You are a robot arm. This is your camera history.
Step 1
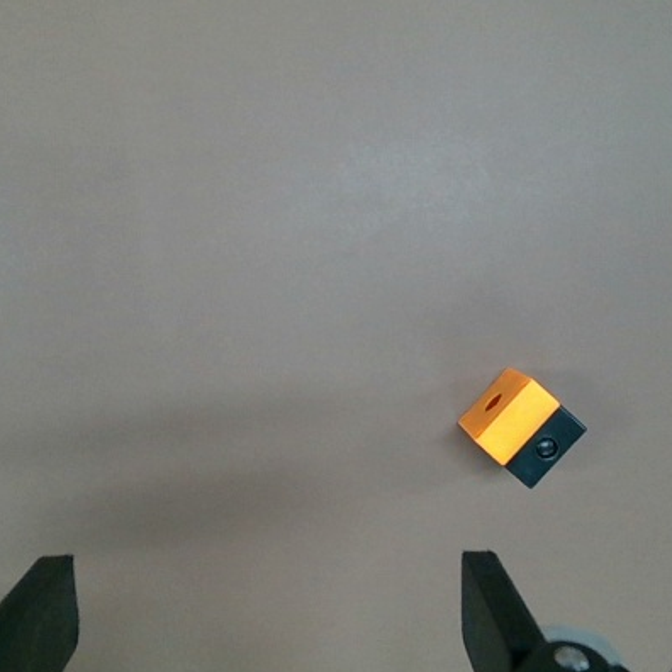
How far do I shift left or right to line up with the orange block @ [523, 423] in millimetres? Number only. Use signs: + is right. +190
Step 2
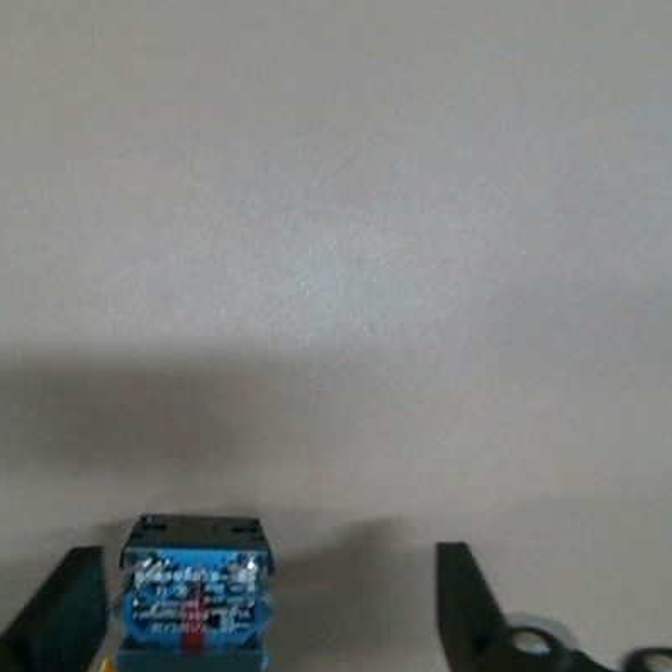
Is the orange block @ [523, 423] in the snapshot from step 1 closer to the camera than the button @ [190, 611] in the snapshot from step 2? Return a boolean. false
